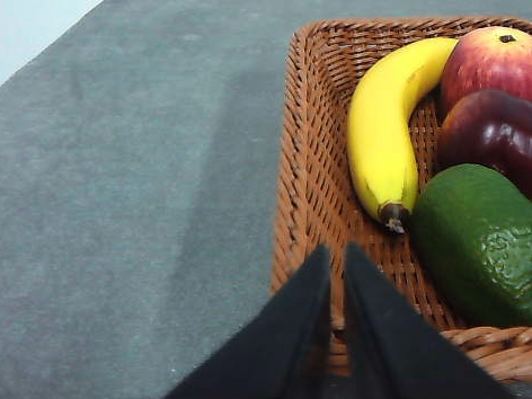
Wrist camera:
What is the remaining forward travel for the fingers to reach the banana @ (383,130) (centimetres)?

About 18.1 cm.

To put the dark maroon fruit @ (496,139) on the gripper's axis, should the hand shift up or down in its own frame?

Down.

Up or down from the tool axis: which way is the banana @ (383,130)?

Down.

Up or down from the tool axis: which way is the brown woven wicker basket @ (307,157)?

Down.

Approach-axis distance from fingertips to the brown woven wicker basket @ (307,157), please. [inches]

About 5.2 in.

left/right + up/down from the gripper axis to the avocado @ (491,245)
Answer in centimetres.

Right by 6.4 cm / down by 4.8 cm.

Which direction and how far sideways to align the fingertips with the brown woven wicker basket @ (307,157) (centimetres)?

Left by 1.6 cm.

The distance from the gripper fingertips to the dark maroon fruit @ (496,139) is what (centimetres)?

About 17.8 cm.

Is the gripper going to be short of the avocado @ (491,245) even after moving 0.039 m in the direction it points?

Yes.

